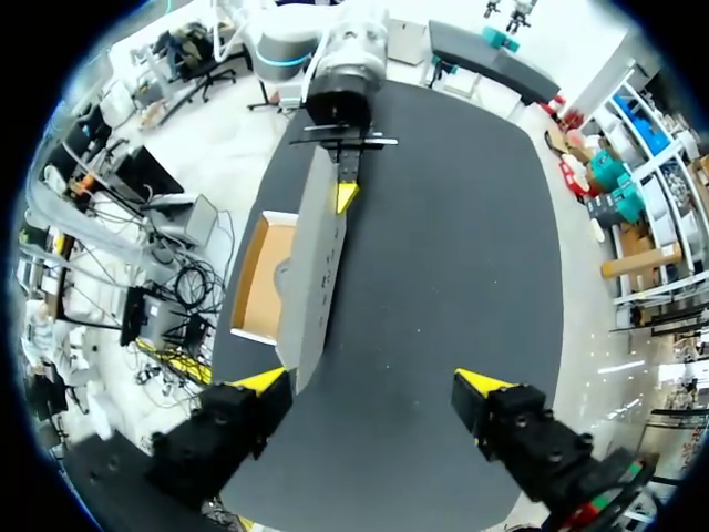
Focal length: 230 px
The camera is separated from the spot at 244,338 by 33.4 cm.
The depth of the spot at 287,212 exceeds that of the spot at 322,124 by 15.4 cm.
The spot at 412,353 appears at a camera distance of 35.3 cm.
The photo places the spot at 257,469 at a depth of 28.4 cm.
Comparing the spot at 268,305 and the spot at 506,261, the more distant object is the spot at 506,261.
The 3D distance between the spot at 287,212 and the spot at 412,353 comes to 32.3 cm.
